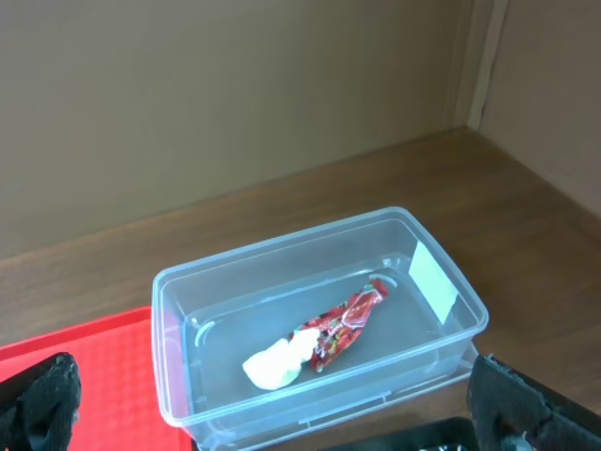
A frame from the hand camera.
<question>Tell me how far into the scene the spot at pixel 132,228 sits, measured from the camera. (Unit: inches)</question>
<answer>26.5 in, roughly.</answer>
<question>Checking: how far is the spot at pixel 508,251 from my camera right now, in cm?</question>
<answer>57.7 cm or so.</answer>
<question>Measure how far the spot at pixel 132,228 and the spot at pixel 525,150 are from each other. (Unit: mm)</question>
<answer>I'd say 681 mm.</answer>
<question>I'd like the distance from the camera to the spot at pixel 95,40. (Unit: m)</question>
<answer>0.505 m.</answer>
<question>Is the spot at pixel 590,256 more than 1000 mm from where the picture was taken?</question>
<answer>no</answer>
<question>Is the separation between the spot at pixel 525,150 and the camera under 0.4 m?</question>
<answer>no</answer>
